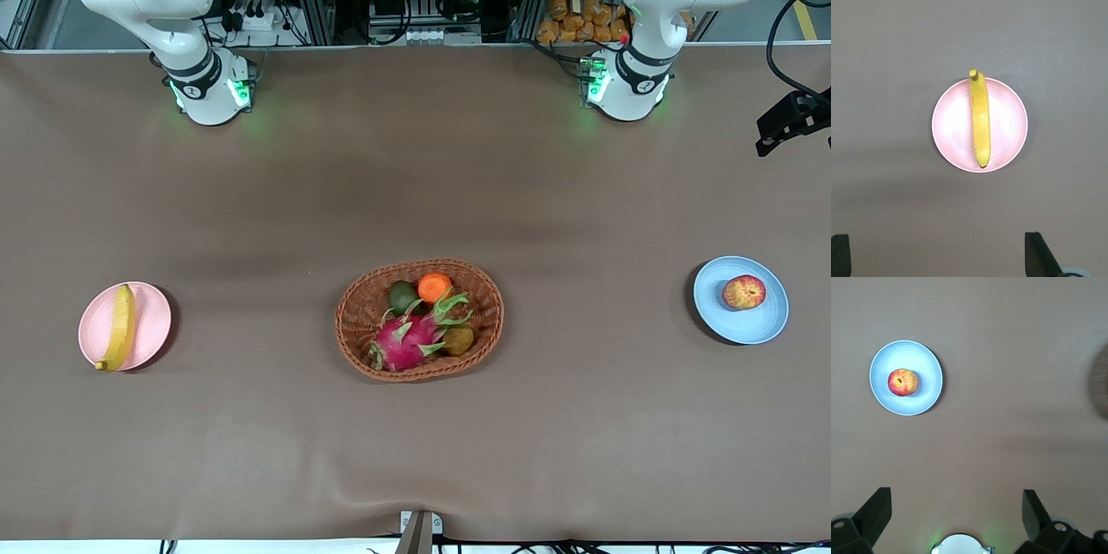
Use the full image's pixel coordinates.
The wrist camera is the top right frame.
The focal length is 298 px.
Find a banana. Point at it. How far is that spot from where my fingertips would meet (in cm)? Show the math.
Where the fingertips would meet: pixel (937, 238), depth ≈ 16.4 cm
Banana: pixel (978, 119), depth ≈ 57.7 cm
Ahead = object depth - fingertip depth = 57.7 - 16.4 = 41.3 cm
Right of the fingertips ≈ 5.2 cm
Down from the fingertips ≈ -8.1 cm
Total distance = sqrt(ahead^2 + right^2 + down^2) = sqrt(41.3^2 + 5.2^2 + (-8.1)^2) = 42.4 cm
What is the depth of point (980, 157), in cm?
58.7
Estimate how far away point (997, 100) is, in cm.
61.6
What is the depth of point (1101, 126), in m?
0.621
